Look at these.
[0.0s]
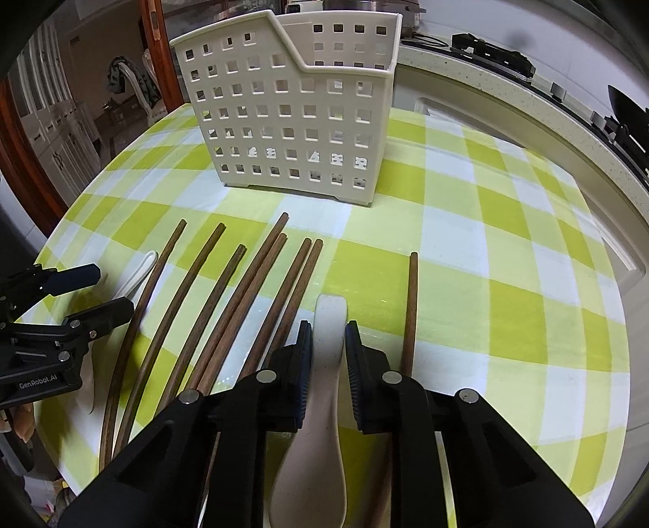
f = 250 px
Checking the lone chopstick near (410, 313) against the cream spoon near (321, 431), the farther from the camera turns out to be the lone chopstick.
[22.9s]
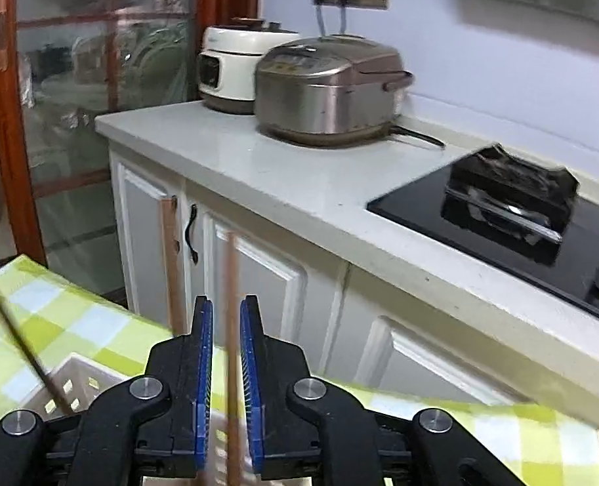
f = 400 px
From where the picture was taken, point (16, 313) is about 41 centimeters away.
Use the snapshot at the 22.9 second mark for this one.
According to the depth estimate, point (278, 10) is 115 centimeters from the camera.
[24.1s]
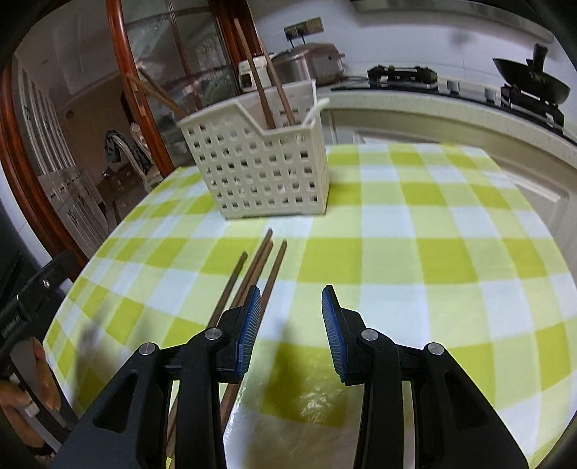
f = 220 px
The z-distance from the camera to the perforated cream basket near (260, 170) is 23 centimeters.
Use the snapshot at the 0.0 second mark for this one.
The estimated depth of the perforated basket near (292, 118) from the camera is 14 centimeters.
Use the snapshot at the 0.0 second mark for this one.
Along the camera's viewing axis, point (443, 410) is 7 centimeters out.
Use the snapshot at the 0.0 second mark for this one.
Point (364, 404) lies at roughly 7 centimeters from the camera.
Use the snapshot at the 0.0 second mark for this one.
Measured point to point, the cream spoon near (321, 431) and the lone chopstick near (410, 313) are 8 centimeters apart.
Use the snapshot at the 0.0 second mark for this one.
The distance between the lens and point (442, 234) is 18 centimeters.
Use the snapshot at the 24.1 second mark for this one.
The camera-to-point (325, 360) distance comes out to 14 centimeters.
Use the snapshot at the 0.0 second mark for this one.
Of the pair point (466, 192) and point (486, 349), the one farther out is point (466, 192).
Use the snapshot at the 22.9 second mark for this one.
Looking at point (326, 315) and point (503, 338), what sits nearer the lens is point (503, 338).
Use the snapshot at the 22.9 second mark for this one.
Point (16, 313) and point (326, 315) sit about 43 centimeters from each other.
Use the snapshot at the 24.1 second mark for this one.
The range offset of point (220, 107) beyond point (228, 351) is 11 centimeters.
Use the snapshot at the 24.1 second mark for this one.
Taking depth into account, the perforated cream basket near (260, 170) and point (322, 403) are 22 centimeters apart.
